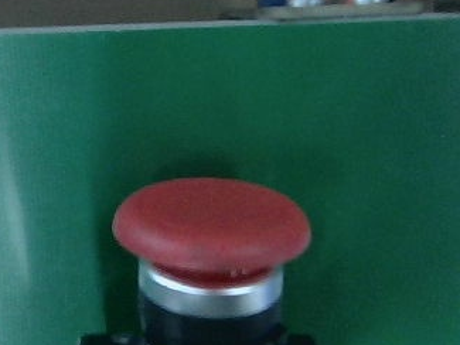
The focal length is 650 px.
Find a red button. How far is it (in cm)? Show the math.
Pixel: (211, 232)
Endpoints: (113, 232), (309, 232)
Apparent span = 309 - 113 = 196 px
Real span: about 4.1 cm
Depth = focal length * real span / apparent span = 650 * 4.1 / 196 = 13.6 cm
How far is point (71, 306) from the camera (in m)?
0.160
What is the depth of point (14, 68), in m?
0.148
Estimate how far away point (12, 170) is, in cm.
15.3
